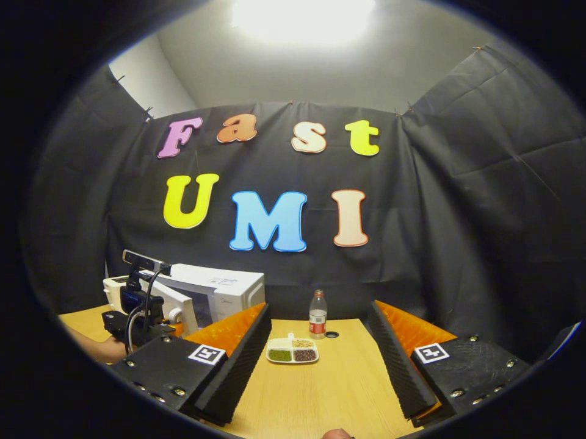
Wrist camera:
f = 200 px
> Is the spot at <318, 350> out past 50 in from the camera?
Options: Yes | No
No
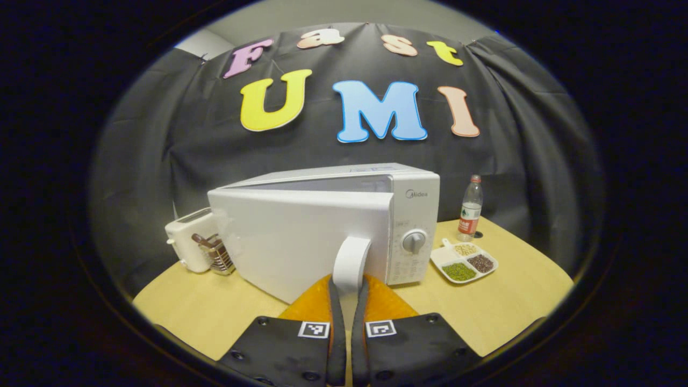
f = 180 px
> Is the spot at <294, 141> out past 40 in from the camera?
Options: No | Yes
No
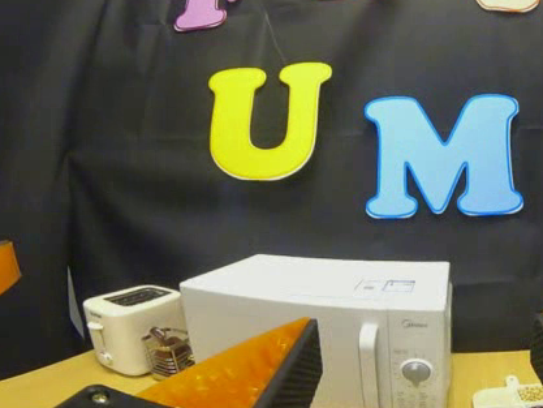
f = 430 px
> Is the spot at <443, 250> out past 40 in from the camera?
Options: No | Yes
No
